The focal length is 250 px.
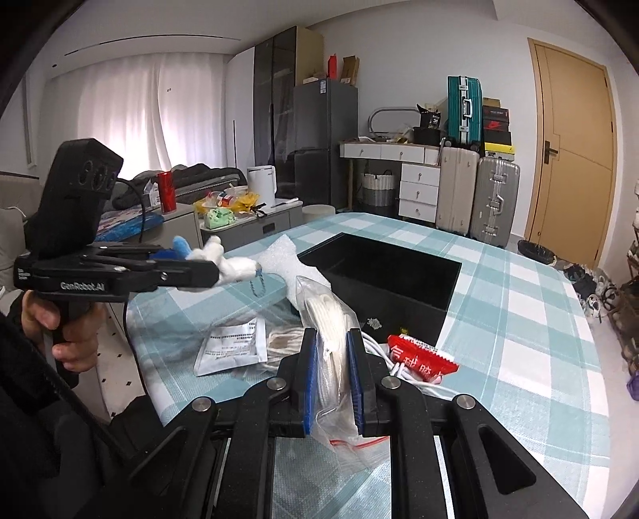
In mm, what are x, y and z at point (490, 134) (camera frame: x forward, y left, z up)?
(1373, -1241, 1114)

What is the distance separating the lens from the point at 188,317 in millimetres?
283

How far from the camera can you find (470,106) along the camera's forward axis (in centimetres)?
130.7

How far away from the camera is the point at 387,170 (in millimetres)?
2327

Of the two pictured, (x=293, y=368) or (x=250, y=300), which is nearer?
(x=293, y=368)

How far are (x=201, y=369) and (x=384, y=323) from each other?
184mm

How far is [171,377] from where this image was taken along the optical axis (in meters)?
0.20

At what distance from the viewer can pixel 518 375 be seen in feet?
0.64

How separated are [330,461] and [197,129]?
12.603ft

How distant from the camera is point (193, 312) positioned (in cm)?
29.5

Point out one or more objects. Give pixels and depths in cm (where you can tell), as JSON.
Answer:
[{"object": "bagged rope coil", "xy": [328, 319]}, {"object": "worktop", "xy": [519, 319], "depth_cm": 27.8}]

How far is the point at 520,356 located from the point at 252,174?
48.85 inches

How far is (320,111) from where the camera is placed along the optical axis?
6.638ft

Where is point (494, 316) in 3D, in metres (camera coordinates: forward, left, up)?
(0.289, -0.231, -0.057)

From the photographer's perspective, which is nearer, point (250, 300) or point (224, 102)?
point (250, 300)

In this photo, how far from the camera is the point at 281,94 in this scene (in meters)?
2.20

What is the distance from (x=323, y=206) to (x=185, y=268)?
73.95 inches

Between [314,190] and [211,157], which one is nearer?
[314,190]
